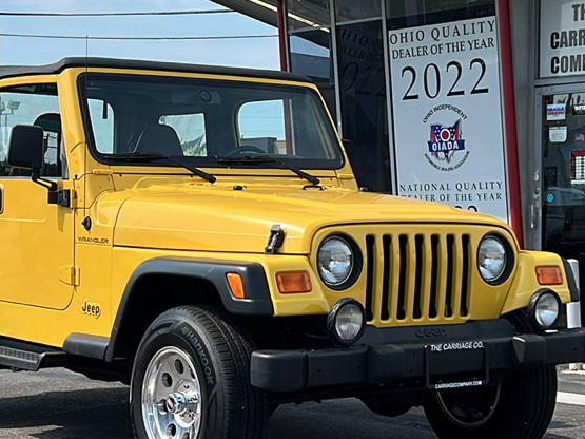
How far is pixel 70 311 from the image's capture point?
6793 mm

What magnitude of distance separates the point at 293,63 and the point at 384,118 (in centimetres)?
156

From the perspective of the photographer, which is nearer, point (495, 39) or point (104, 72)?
point (104, 72)

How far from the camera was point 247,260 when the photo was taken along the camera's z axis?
5.71 m

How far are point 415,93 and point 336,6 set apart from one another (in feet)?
5.20

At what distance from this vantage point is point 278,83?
7620 millimetres

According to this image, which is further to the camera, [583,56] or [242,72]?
[583,56]

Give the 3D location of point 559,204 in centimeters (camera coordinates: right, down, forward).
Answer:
(280, -16, 1399)

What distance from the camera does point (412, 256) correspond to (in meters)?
5.97

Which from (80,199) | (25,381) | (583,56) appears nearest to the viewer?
(80,199)

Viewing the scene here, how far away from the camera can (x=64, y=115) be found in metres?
6.96

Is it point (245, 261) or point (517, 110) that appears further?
point (517, 110)

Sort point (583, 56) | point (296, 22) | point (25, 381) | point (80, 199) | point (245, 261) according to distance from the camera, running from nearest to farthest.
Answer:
point (245, 261), point (80, 199), point (25, 381), point (583, 56), point (296, 22)

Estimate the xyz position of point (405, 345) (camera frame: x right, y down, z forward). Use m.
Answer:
(0.48, 0.54, 5.73)

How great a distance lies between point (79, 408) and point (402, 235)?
11.1 feet

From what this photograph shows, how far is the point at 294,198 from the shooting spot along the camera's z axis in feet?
20.8

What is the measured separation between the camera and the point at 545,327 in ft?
20.7

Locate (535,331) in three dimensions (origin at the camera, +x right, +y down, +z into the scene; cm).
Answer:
(115, 53, 632)

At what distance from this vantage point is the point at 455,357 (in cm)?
583

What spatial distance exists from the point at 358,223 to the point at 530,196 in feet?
28.6

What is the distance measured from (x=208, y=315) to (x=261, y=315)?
0.93 feet

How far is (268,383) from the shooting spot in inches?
212

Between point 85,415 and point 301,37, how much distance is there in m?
8.76
